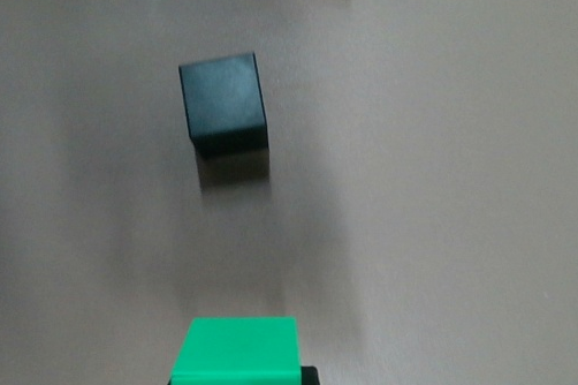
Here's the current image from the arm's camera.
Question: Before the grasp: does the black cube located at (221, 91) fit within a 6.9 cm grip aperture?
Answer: Yes

